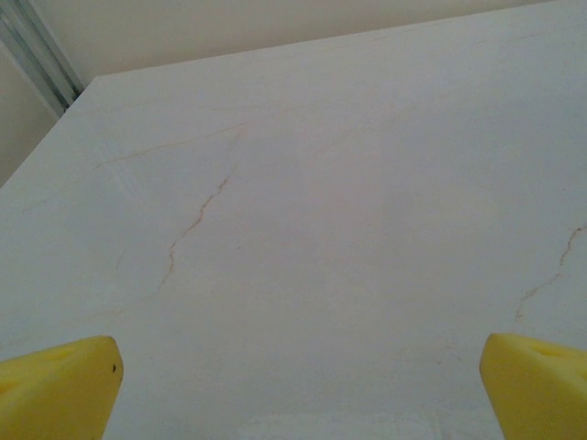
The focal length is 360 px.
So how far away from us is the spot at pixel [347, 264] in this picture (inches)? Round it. Looks like 8 in.
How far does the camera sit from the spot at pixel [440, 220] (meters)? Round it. Its depth is about 0.20 m.
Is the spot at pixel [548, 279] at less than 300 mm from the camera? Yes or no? Yes
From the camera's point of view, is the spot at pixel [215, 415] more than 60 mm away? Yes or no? Yes
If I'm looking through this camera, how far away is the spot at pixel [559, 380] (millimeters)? Roughly 67 mm.
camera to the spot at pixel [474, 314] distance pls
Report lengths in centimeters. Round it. Estimated at 16 cm.
